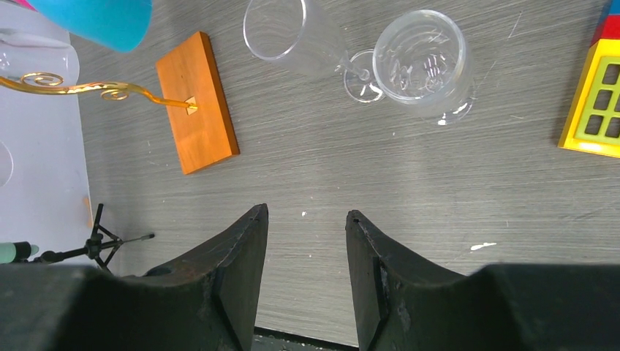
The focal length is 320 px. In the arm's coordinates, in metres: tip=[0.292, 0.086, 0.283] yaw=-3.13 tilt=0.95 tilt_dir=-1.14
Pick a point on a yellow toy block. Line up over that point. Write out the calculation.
Yellow toy block: at (588, 135)
Going straight down, the gripper lands at: (418, 181)
Offset right in the picture ≈ 0.153 m
Offset up in the picture ≈ 0.048 m
Picture right, in the arm's axes = (cos(yaw), sin(yaw)) = (cos(-3.13), sin(-3.13)) = (-1.000, -0.012)
Picture up, in the arm's axes = (-sin(yaw), cos(yaw)) = (0.012, -1.000)
Move = offset right × picture right + offset up × picture up = 0.153 × (-1.000, -0.012) + 0.048 × (0.012, -1.000) = (-0.152, -0.050) m
Goal = tip + move = (0.292, 0.086) + (-0.152, -0.050) = (0.140, 0.036) m
Distance to move = √((-0.152)² + (-0.050)²) = 0.160 m
Lined up before the move (within 0.02 m)? 0.160 ≥ 0.02, so no
